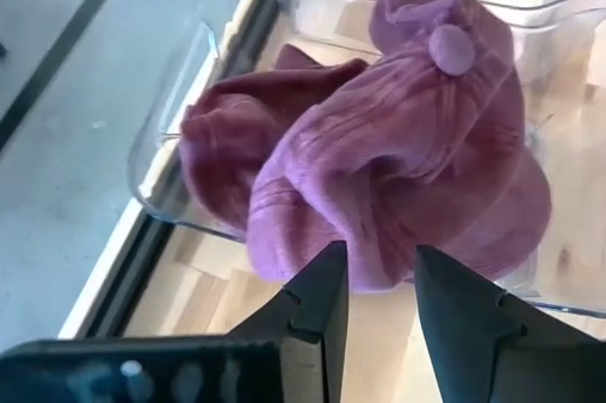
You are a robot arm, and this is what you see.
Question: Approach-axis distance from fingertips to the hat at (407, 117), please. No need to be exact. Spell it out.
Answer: Forty-eight millimetres

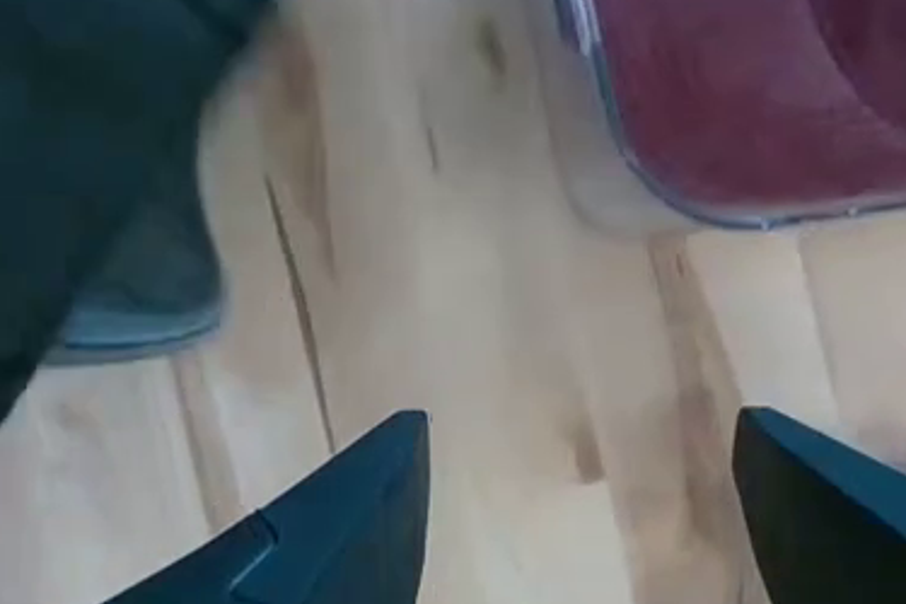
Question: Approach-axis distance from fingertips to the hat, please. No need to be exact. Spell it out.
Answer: One hundred thirty-three millimetres

